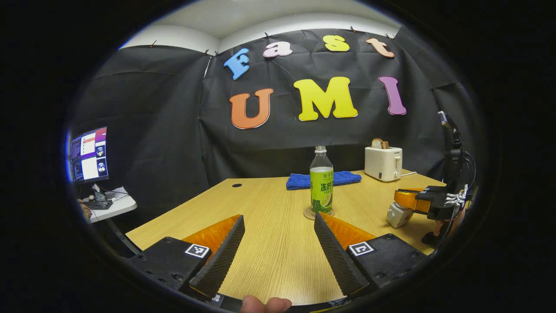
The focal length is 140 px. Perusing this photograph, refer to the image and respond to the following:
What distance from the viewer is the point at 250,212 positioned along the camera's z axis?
383mm

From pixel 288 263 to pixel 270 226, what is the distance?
0.133 m

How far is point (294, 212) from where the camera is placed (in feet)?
1.204

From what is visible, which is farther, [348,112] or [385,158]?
[348,112]

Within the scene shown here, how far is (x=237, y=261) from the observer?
0.604 ft

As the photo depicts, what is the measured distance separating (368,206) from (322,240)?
31.0 centimetres

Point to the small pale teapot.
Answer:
[396, 215]

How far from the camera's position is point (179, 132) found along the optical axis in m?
0.717

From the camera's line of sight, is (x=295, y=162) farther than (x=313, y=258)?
Yes

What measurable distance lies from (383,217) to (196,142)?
41.23 inches

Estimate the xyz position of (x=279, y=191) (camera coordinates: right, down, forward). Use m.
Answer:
(0.006, 0.146, 0.542)

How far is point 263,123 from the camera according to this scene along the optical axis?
2.546ft

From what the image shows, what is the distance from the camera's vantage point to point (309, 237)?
0.248 m

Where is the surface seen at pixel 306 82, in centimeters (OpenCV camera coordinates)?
(17.0, -50.7, 67.9)

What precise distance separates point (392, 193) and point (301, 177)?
424 millimetres

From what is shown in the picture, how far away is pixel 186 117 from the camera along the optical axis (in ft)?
2.496

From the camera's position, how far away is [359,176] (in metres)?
0.517
